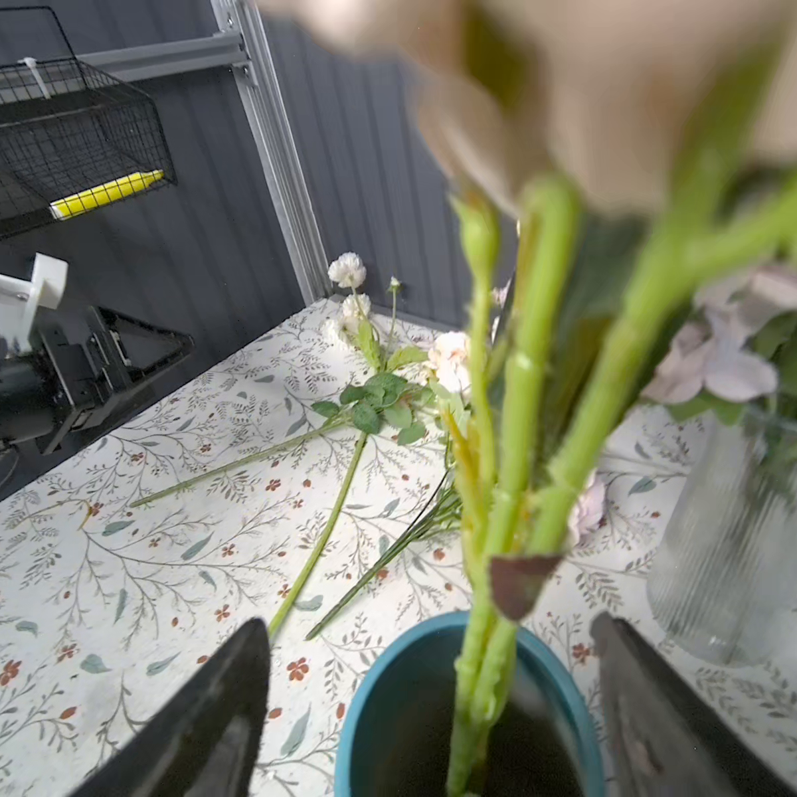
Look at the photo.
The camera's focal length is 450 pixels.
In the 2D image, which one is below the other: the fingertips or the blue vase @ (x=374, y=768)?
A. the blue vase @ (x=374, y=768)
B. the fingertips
A.
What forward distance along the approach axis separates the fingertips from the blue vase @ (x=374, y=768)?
1.2 centimeters
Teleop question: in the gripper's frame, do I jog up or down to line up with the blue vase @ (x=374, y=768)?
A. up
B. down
B.
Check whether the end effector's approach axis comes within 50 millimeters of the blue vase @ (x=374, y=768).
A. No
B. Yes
A.
